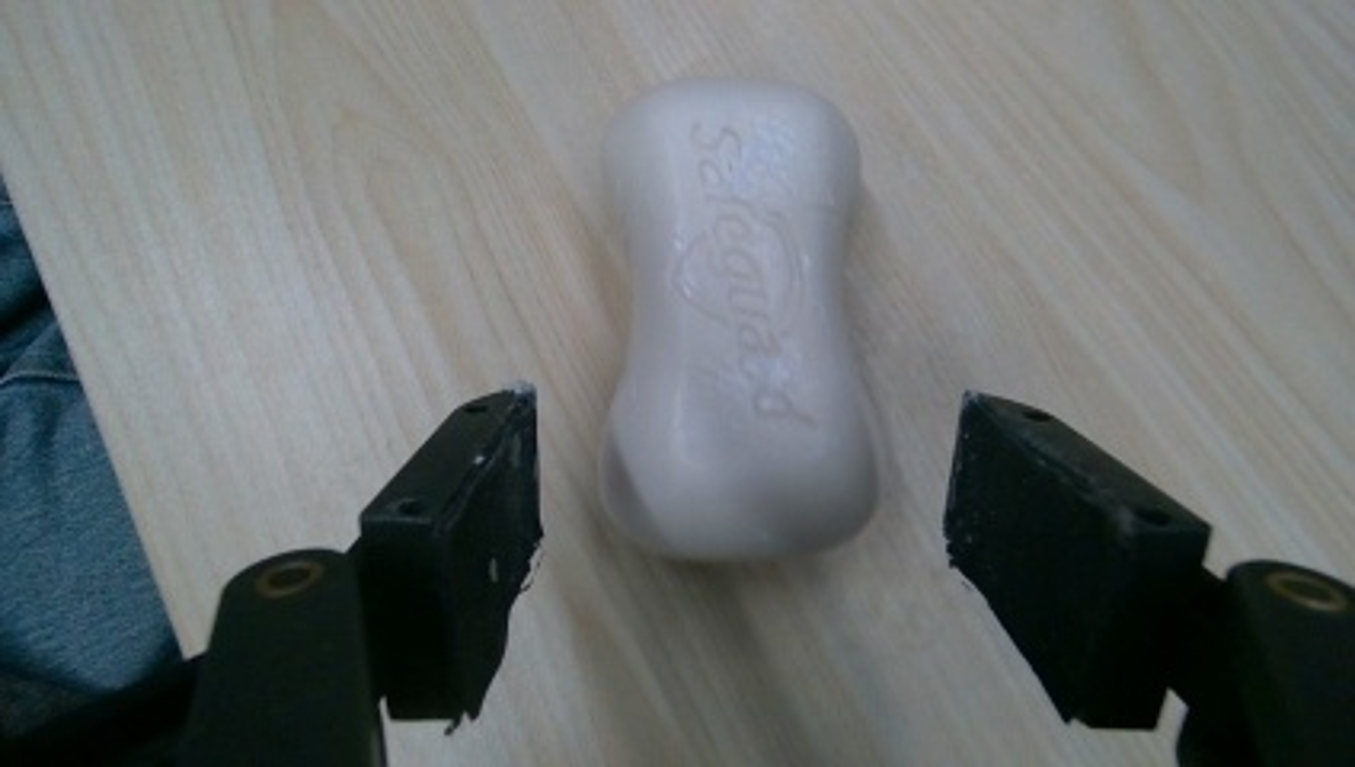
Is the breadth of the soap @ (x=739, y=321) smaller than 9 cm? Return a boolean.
true

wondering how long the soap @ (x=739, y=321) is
8.8 cm

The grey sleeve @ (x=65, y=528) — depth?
21.1 cm

